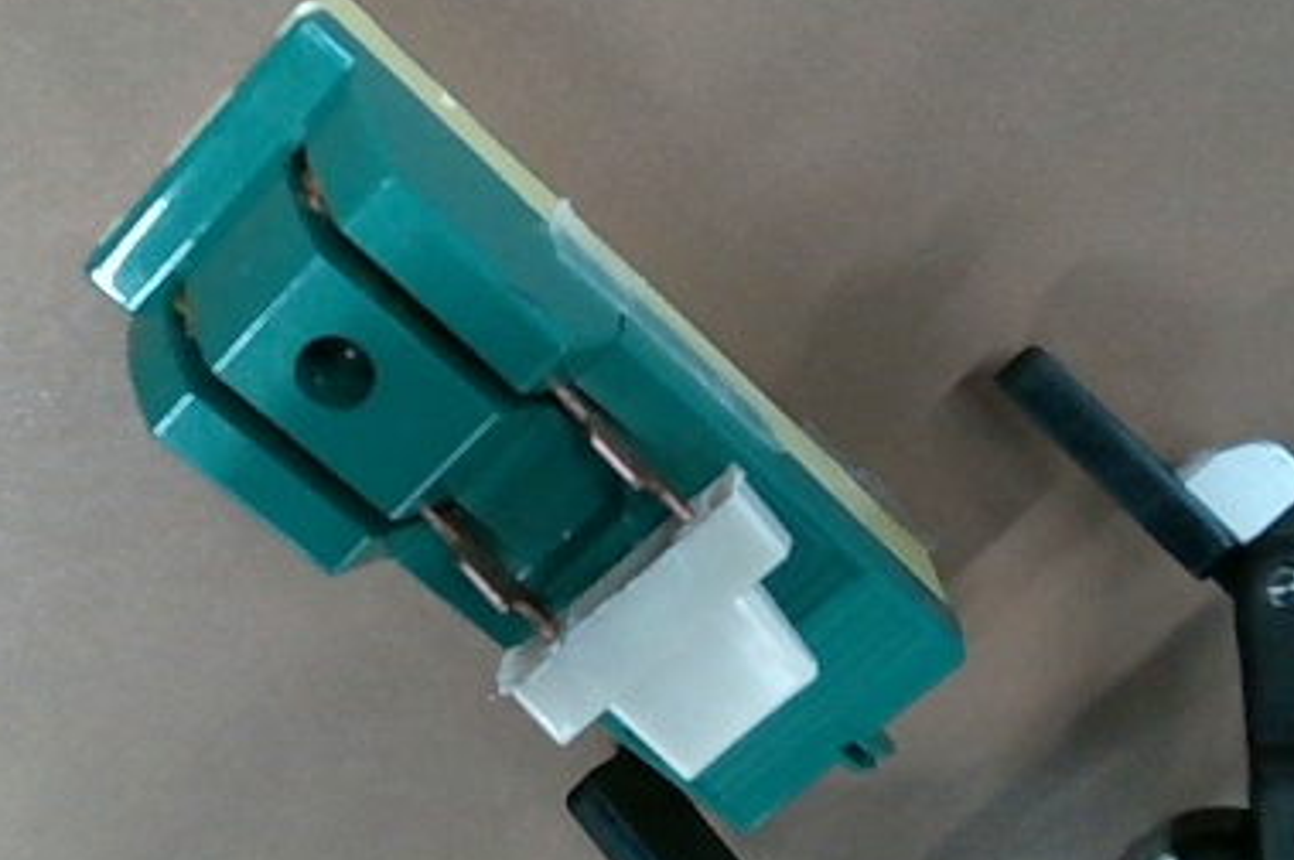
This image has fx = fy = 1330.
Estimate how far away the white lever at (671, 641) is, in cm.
16.3
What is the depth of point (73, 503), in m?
0.196
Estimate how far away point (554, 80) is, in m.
0.173
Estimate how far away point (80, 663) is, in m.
0.207
